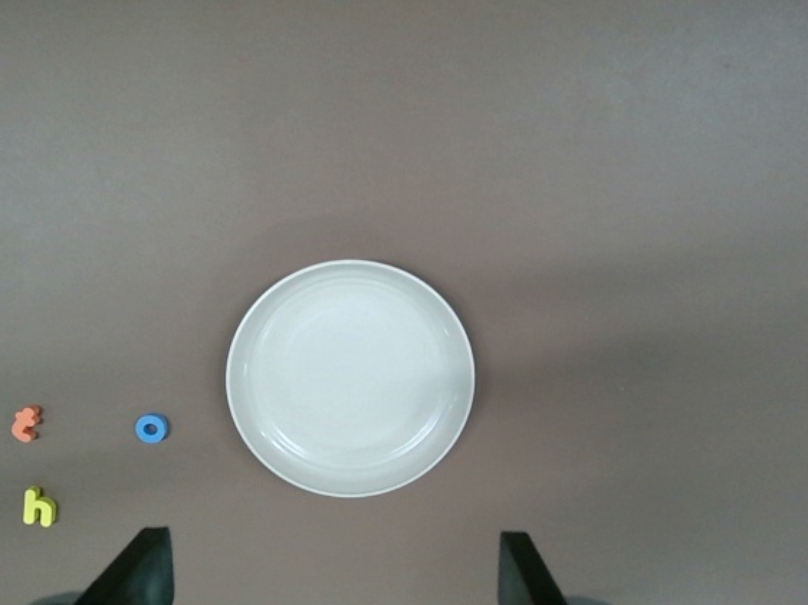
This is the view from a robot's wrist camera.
* **range to the beige plate at (x=350, y=377) from gripper tips (inches):** 11.9
